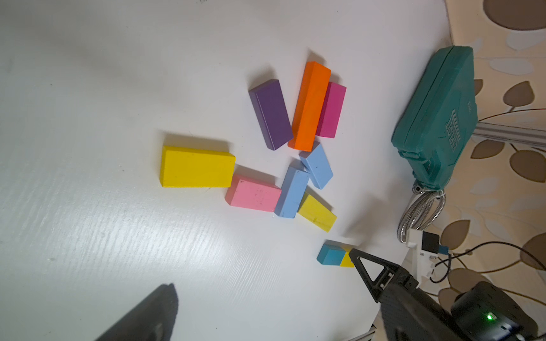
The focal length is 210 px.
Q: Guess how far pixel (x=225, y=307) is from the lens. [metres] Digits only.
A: 0.275
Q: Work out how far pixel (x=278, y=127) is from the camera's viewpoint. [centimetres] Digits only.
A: 22.2
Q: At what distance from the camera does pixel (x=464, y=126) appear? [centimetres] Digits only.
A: 44.0
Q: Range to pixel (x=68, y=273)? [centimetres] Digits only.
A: 16.8
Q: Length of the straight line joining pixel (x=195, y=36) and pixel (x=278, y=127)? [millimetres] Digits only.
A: 101
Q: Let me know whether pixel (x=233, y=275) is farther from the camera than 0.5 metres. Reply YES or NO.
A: NO.
